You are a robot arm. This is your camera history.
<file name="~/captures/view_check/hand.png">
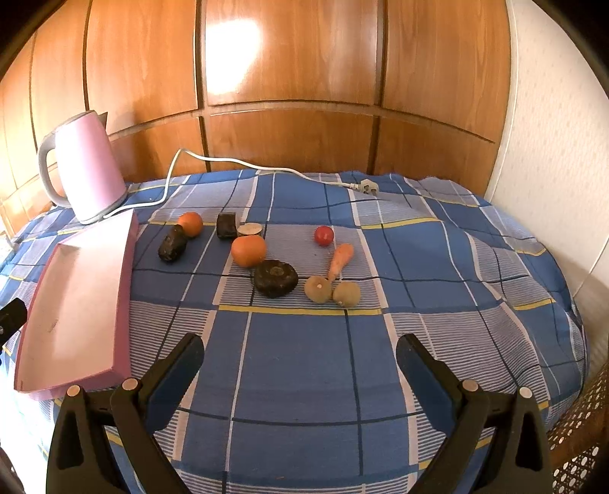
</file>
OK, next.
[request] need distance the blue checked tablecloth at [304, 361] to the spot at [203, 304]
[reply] The distance is about 11.9 cm.
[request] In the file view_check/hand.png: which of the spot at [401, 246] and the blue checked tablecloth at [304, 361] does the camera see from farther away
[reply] The spot at [401, 246].
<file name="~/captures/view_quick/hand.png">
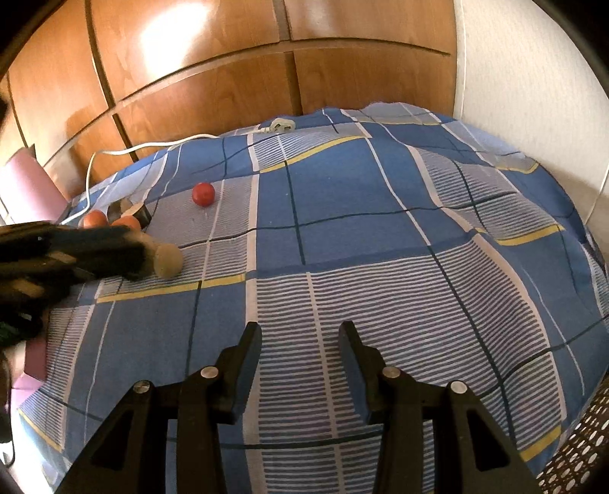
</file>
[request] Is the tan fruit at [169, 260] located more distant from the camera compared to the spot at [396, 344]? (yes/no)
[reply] Yes
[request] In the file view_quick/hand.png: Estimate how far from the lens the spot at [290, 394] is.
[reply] Estimated at 10.4 cm.
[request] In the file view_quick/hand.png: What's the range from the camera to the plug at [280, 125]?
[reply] The plug at [280, 125] sits about 31.1 cm away.
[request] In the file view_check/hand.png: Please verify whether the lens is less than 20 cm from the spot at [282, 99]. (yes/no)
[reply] No
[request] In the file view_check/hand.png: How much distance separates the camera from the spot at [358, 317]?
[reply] Looks like 22.0 cm.
